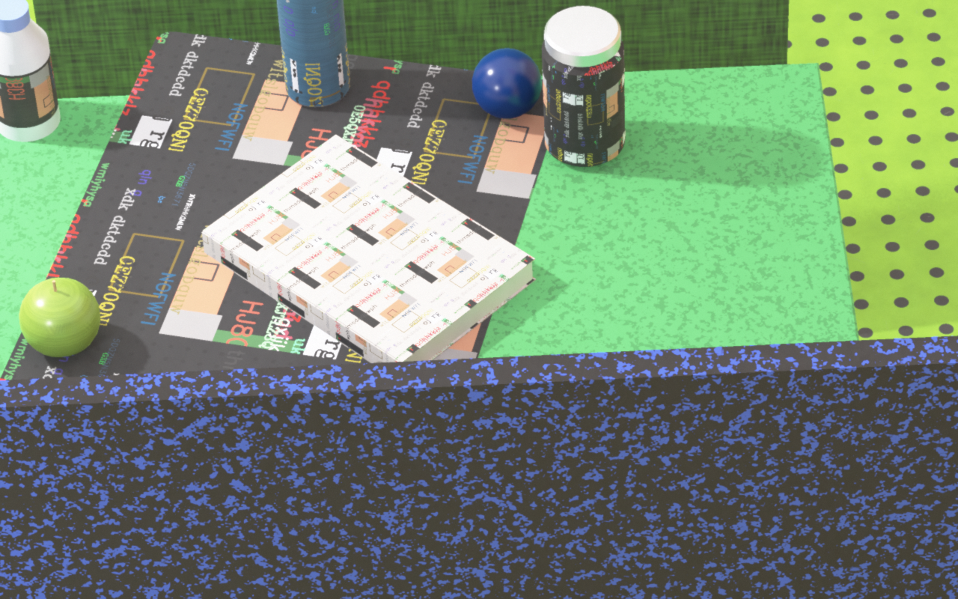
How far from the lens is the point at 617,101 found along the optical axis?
2830mm

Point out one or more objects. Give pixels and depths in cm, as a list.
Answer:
- ball [507, 83]: 287.4 cm

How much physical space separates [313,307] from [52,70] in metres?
0.330

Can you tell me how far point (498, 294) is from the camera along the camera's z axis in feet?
9.033

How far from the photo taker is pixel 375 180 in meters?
2.834

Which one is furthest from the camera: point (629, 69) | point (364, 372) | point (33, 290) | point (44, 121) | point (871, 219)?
point (871, 219)

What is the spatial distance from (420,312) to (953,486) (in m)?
0.833

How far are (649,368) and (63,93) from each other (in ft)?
5.190

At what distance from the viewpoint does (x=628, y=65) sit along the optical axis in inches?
133.02

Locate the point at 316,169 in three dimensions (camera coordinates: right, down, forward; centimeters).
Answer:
(-12.9, -10.3, 284.5)

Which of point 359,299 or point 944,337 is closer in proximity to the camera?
point 944,337

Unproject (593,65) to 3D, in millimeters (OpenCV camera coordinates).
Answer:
(89, -182, 2791)

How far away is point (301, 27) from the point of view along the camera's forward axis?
9.408 ft

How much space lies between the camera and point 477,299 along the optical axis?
273.5cm

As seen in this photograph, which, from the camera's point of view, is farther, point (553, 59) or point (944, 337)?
point (553, 59)

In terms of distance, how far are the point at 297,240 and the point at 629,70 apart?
0.680m

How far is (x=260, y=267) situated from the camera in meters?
2.768

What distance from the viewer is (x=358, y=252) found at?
9.108 ft
